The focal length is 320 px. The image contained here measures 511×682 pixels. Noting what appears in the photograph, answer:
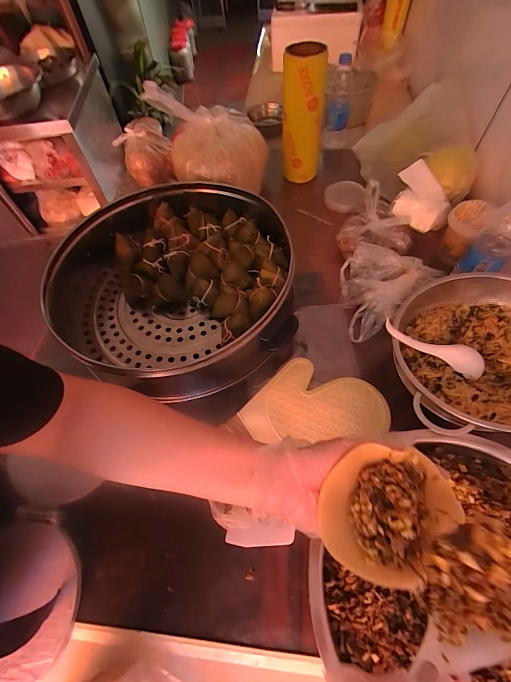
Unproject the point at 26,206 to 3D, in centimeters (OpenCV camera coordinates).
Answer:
(-136.8, -79.8, 188.9)

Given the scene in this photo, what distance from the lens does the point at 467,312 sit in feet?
1.692

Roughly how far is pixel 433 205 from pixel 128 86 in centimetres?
238.4

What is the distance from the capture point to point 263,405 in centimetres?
52.3

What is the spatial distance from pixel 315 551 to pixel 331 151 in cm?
96.8

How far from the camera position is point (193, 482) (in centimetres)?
30.0

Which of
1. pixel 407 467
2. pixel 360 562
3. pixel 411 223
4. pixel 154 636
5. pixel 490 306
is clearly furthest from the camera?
pixel 411 223

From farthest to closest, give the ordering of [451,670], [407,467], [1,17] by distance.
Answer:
[1,17], [407,467], [451,670]

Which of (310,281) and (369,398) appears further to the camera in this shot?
(310,281)

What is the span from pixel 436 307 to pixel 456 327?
0.050m

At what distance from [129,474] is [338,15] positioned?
1519mm

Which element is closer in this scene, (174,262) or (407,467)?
(407,467)

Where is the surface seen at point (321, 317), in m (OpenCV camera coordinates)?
(0.131, -0.047, 0.629)

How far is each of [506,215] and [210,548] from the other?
0.679 meters

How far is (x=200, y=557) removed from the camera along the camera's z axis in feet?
1.445

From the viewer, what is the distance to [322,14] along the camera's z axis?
1133 millimetres

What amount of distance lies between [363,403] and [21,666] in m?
0.554

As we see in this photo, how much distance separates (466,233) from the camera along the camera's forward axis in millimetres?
594

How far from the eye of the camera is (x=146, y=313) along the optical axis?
656mm

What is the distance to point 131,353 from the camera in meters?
0.603

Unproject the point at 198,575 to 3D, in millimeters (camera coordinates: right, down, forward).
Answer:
(-78, 317, 429)

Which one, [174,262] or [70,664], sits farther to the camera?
[174,262]

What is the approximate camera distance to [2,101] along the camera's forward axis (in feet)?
4.402
